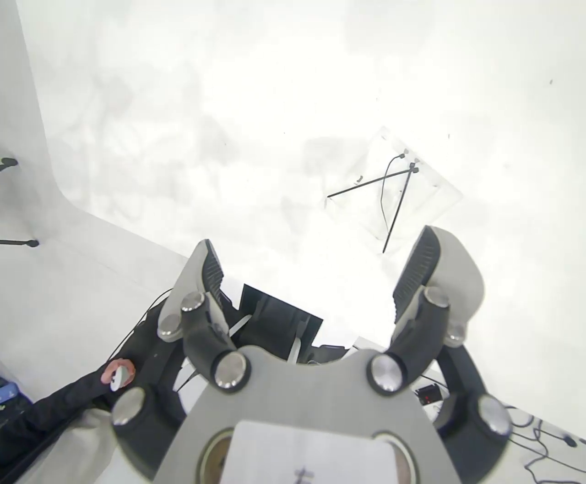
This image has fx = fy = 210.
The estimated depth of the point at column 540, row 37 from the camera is 0.158 metres.
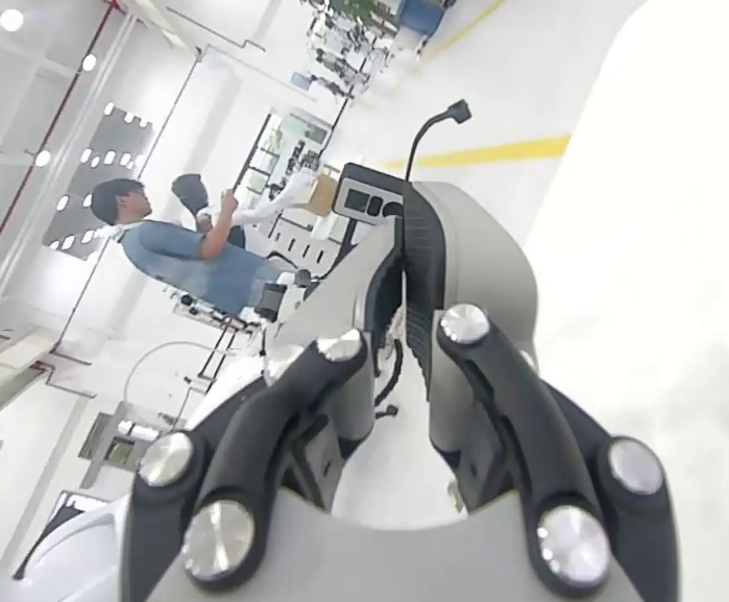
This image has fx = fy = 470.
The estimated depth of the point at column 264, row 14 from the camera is 5.923 metres.
